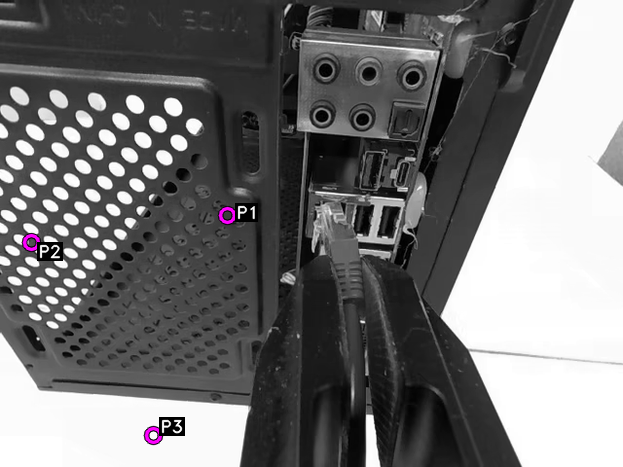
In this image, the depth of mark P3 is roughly 19.3 centimetres.
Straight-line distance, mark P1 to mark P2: 7.6 centimetres.
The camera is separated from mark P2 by 14.0 centimetres.
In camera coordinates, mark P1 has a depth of 13.2 centimetres.
